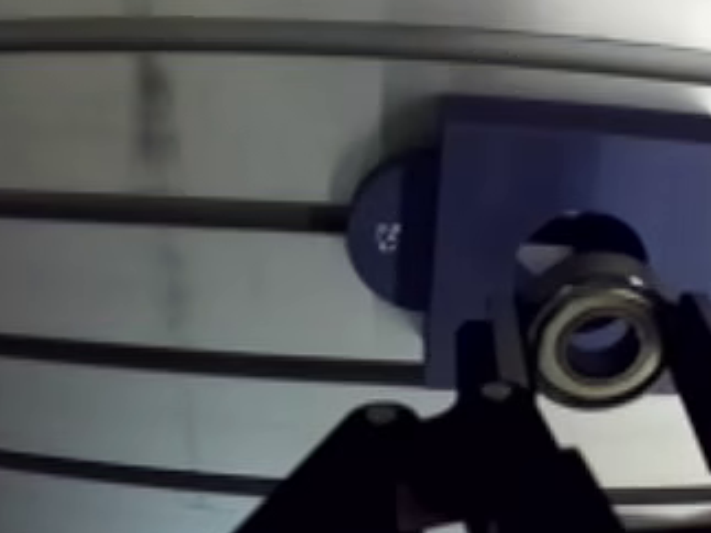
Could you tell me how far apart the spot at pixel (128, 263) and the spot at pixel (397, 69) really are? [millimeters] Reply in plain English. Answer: The distance from the spot at pixel (128, 263) to the spot at pixel (397, 69) is 96 millimeters.
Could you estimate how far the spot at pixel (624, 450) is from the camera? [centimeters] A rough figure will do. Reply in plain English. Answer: The estimated depth of the spot at pixel (624, 450) from the camera is 26 centimeters.
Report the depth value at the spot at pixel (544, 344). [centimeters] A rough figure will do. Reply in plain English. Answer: The camera is separated from the spot at pixel (544, 344) by 17 centimeters.
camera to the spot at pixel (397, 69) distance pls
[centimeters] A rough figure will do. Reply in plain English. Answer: The z-distance from the camera to the spot at pixel (397, 69) is 21 centimeters.
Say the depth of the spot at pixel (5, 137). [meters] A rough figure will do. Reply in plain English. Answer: Seen from the camera, the spot at pixel (5, 137) lies at a depth of 0.23 meters.
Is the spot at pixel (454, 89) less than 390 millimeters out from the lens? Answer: Yes.
